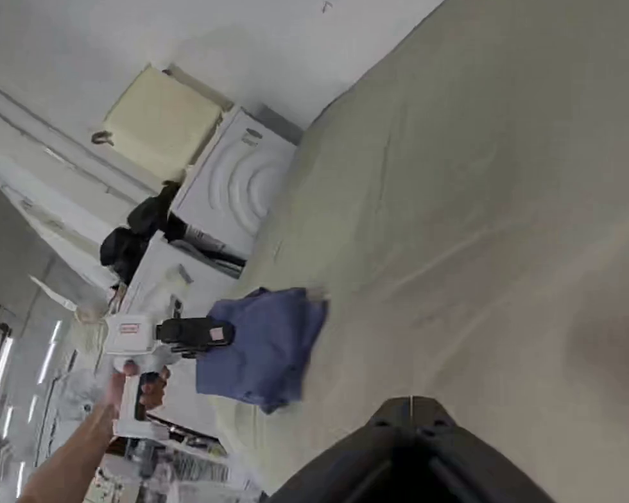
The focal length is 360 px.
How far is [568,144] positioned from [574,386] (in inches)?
6.79

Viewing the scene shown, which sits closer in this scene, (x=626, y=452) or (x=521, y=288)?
(x=626, y=452)

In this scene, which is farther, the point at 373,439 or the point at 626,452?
the point at 626,452

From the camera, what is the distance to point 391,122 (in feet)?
1.92

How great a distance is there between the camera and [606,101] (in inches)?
7.40

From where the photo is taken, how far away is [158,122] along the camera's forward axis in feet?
4.89

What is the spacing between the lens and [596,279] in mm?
156

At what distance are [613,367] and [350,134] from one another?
74.6 cm

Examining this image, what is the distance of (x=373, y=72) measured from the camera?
3.408ft

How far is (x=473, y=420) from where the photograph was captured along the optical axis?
198mm

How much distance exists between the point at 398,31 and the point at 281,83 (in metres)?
0.59

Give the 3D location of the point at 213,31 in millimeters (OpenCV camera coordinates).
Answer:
(-468, -881, 1322)

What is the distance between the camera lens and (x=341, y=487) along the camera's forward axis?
67mm

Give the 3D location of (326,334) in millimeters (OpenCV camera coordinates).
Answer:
(12, 101, 442)

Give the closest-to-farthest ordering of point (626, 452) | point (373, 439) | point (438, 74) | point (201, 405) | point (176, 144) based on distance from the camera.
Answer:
point (373, 439) < point (626, 452) < point (438, 74) < point (201, 405) < point (176, 144)

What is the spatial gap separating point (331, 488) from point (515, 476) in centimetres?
3.9

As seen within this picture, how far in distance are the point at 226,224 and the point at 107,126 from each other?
736 millimetres

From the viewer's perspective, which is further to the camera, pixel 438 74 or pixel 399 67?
pixel 399 67

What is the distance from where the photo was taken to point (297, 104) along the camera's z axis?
1.54 meters

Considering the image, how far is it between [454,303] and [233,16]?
141.4 cm

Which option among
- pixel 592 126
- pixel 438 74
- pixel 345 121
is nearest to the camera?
pixel 592 126

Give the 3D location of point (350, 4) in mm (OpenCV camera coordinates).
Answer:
(70, -801, 1019)

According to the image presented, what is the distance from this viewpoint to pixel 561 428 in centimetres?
14.2
